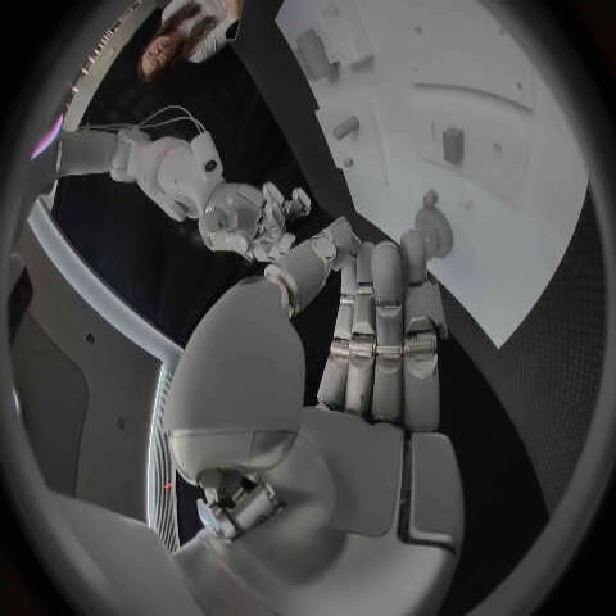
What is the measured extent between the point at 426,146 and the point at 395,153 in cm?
5.7

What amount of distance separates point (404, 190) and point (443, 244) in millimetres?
78

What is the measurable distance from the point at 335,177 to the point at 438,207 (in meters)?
0.303

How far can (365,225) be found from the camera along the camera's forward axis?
40.3 cm

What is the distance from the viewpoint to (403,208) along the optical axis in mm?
220

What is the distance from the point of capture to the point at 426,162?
0.133 m

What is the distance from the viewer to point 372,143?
6.92 inches

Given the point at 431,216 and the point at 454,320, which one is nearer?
the point at 431,216

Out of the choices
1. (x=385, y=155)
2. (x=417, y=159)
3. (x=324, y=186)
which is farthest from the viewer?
(x=324, y=186)

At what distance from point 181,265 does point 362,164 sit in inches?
56.36

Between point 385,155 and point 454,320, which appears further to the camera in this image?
point 454,320

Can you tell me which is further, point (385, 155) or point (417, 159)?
point (385, 155)

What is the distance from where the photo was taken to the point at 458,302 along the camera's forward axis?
20.7cm

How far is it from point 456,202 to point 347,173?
0.806 feet

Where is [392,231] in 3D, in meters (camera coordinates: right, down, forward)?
(0.156, -0.117, 0.294)

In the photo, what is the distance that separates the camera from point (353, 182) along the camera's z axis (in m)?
0.318

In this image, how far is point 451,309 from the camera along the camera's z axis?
23.7cm

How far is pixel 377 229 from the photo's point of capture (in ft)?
1.150

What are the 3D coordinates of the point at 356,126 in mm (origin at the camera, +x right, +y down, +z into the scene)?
(60, -188, 172)

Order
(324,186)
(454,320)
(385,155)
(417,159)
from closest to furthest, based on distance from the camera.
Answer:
1. (417,159)
2. (385,155)
3. (454,320)
4. (324,186)

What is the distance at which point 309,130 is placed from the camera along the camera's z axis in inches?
12.95

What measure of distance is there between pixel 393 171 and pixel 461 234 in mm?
111

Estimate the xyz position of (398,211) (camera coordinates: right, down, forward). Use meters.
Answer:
(0.141, -0.124, 0.237)
